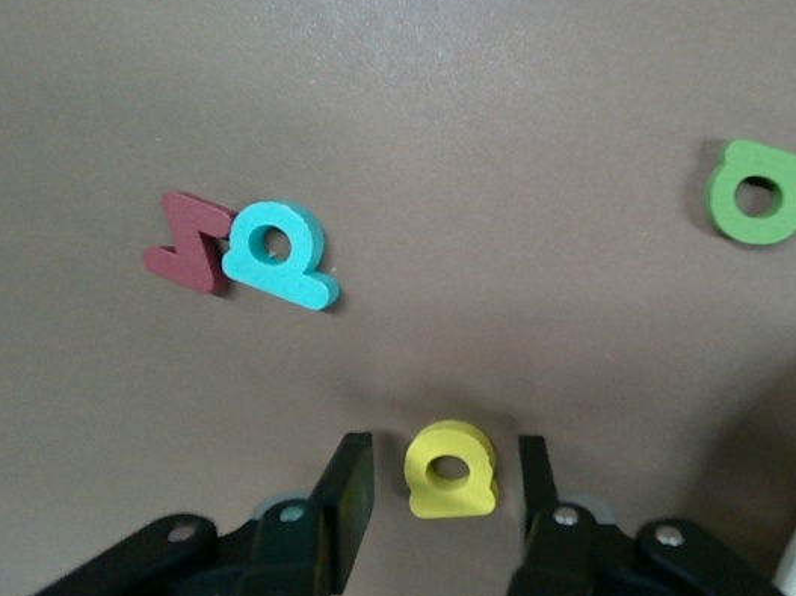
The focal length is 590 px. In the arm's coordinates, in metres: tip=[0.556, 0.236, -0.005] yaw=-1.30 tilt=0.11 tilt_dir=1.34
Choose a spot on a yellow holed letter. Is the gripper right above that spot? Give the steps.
Yellow holed letter: pixel (440, 497)
Where the gripper would land: (447, 469)
Offset right in the image ≈ -0.001 m
Offset up in the image ≈ -0.006 m
Image right, in the arm's axes = (cos(yaw), sin(yaw)) = (cos(-1.30), sin(-1.30)) = (0.267, -0.964)
Image up, in the arm's axes = (-sin(yaw), cos(yaw)) = (0.964, 0.267)
Move = offset right × image right + offset up × image up = -0.001 × (0.267, -0.964) + (-0.006) × (0.964, 0.267) = (-0.006, -0.001) m
Target = tip + move = (0.556, 0.236) + (-0.006, -0.001) = (0.550, 0.235) m
Length of the move = √((-0.006)² + (-0.001)²) = 0.006 m
Lined up (within 0.02 m)? 0.006 < 0.02, so yes
